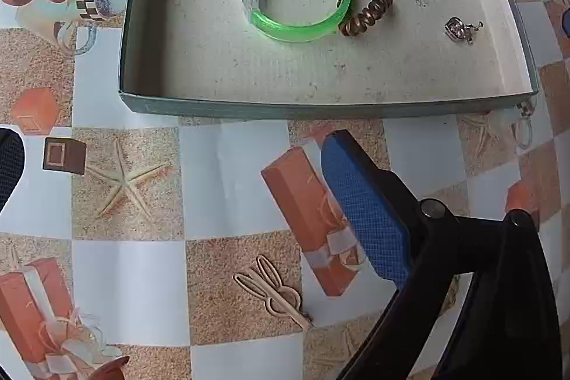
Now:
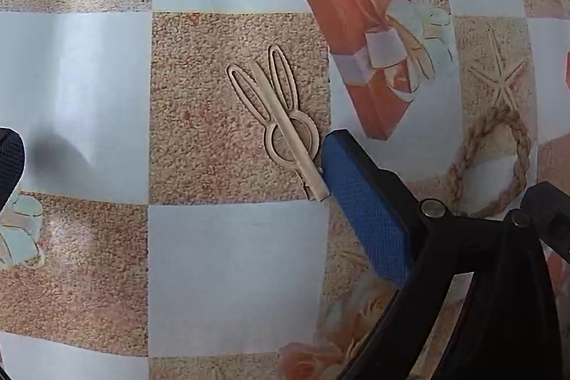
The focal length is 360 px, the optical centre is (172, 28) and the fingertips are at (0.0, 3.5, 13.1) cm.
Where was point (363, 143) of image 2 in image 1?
[324, 299]
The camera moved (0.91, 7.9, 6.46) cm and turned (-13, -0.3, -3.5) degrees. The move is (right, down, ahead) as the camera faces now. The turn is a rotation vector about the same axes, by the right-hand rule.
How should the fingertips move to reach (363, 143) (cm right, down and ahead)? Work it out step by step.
Same point in image 1: (324, 299)
Lens distortion: too large to triangulate
Depth: about 11.1 cm
Right of the camera: about 6.8 cm
Down from the camera: about 4.1 cm
From the fingertips = (right, down, depth) - fingertips = (6.8, 4.1, 11.1) - (0.0, 3.5, 13.1) = (6.8, 0.6, -2.0) cm
If I closed now, would that point be between the fingertips? no
